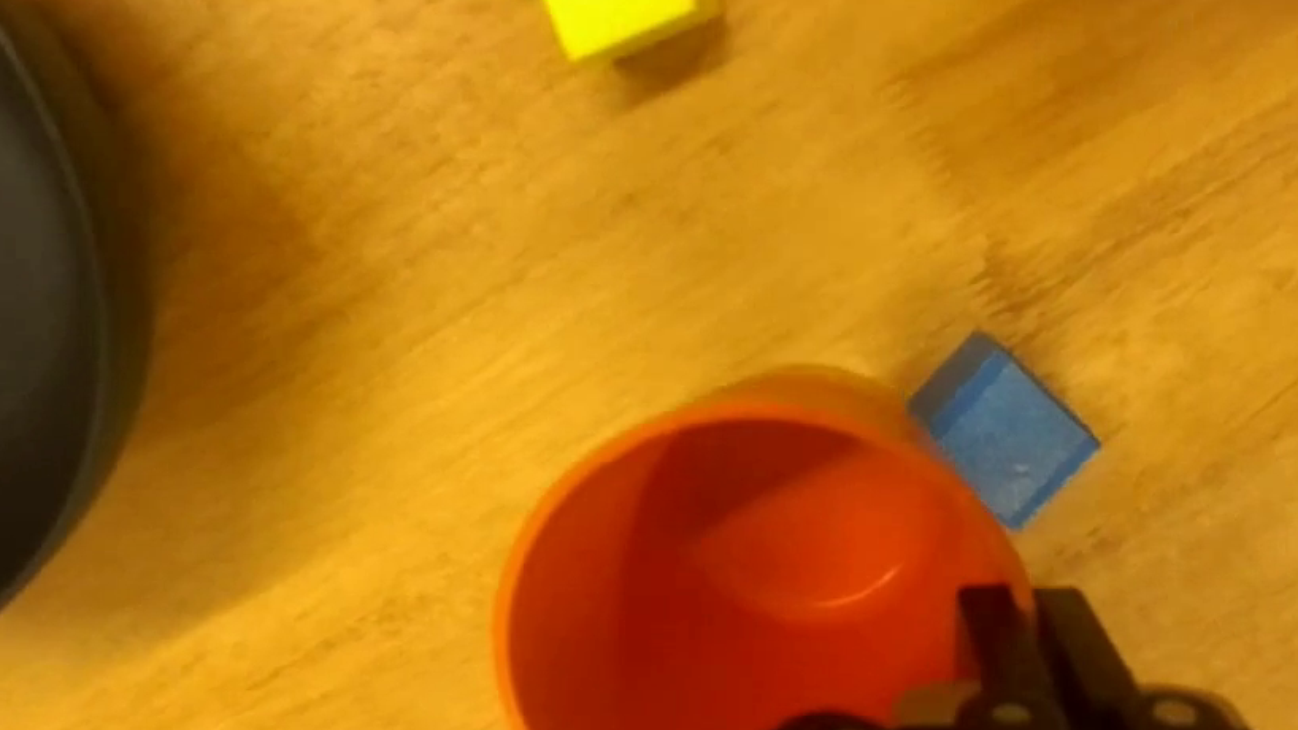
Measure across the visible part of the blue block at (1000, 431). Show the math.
Physical size ~ 4.0 cm
Opposite edges: (937, 368), (1058, 489)
Size in pixels = sqrt((1058 - 937)**2 + (489 - 368)**2) = 171 px
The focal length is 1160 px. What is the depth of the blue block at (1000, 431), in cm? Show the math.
Depth = focal length * physical size / size in pixels = 1160 * 4.0 / 171 = 27.1 cm
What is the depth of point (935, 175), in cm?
27.1
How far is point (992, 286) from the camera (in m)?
0.280
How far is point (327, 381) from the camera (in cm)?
27.9
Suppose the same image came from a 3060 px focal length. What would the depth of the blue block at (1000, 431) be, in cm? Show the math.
Depth = focal length * physical size / size in pixels = 3060 * 4.0 / 171 = 71.6 cm
